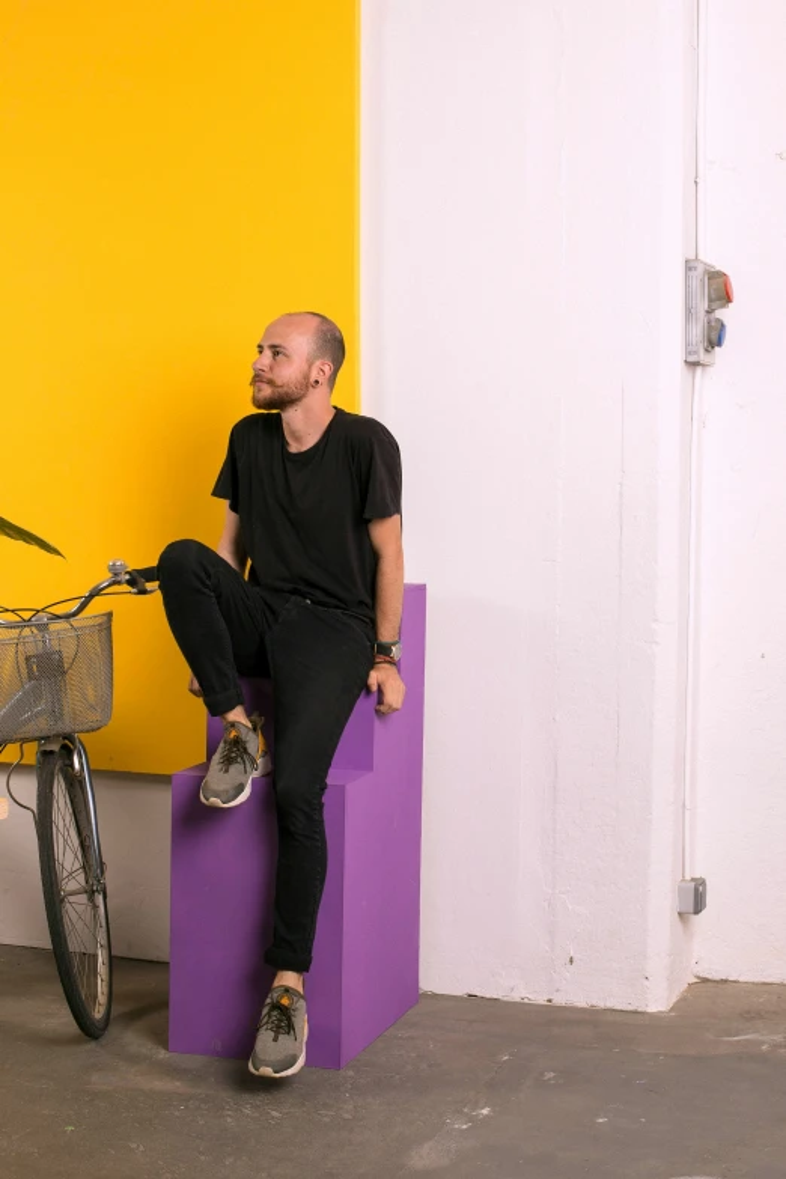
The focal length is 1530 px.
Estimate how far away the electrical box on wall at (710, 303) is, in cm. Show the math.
Edge pixels: (707, 263), (707, 366)
Actual size ~ 25.1 cm
Size in pixels = 366 - 263 = 103 px
Distance from the camera = focal length * actual size / size in pixels = 1530 * 25.1 / 103 = 372.8 cm
